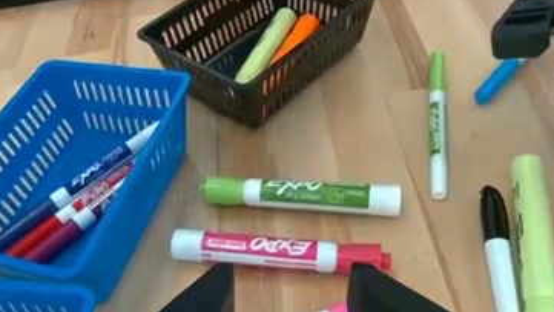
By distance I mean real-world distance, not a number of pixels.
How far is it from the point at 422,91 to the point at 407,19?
0.09 meters

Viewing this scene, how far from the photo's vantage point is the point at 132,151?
326 millimetres

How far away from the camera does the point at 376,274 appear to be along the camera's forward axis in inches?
3.91

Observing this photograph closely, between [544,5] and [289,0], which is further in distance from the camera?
[289,0]

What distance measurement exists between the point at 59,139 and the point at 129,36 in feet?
0.49

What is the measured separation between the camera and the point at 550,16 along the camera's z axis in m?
0.29

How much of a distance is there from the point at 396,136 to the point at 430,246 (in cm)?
8.9

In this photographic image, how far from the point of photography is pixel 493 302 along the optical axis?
255mm

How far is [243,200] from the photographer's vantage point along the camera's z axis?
0.30 m

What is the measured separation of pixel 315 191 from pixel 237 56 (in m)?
0.17

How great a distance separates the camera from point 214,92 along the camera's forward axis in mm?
350

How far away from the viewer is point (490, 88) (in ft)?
1.17

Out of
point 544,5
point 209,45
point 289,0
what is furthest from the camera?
point 289,0

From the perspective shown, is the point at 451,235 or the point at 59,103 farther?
the point at 59,103

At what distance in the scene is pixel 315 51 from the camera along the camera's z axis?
1.193 ft

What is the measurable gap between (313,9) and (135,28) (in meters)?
0.17

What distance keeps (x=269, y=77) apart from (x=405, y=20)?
0.17 meters

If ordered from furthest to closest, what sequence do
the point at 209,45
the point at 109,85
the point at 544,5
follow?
the point at 209,45, the point at 109,85, the point at 544,5

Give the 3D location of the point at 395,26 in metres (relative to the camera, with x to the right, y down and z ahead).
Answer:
(0.097, -0.106, 0.429)

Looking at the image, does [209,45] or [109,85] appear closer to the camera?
[109,85]

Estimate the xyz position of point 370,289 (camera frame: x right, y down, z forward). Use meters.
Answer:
(0.017, 0.024, 0.090)

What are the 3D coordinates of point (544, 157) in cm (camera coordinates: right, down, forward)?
(16.6, 0.2, 31.8)

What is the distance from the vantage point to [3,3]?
1.712 ft
